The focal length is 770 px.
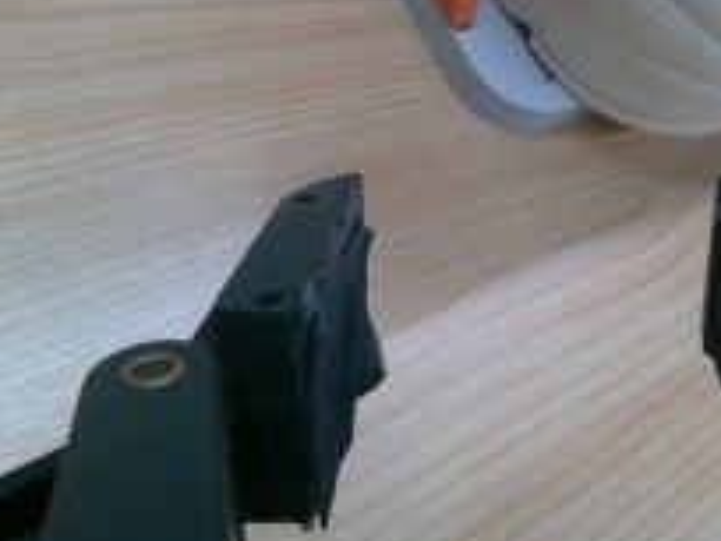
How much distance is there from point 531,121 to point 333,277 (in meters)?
0.138

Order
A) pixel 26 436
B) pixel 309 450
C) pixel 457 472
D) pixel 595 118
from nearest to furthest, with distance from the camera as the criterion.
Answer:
pixel 309 450
pixel 26 436
pixel 457 472
pixel 595 118

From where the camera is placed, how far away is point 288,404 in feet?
0.252

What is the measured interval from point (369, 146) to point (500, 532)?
9.7 cm

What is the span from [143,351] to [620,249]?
16.4cm

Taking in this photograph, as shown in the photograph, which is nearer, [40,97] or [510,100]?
[40,97]

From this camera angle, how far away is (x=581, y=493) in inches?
7.00

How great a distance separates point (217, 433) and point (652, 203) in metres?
0.188

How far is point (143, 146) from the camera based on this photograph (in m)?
0.174

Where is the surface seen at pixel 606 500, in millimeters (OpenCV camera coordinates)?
(59, 55, 179)

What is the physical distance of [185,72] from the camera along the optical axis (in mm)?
185

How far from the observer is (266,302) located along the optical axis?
7.8cm

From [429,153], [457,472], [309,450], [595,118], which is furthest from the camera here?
[595,118]

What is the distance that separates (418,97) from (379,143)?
0.021 m

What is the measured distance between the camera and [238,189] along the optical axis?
0.585ft

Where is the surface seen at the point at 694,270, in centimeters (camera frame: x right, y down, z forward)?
(9.9, 0.0, 21.7)

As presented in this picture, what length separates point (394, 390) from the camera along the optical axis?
0.172m

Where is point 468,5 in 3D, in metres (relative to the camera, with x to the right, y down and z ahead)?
(0.029, -0.071, 0.199)

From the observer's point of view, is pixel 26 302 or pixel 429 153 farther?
pixel 429 153

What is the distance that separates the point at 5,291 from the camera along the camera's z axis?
0.507 ft

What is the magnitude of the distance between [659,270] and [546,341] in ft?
0.157

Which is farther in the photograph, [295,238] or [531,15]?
[531,15]

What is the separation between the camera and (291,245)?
0.088m
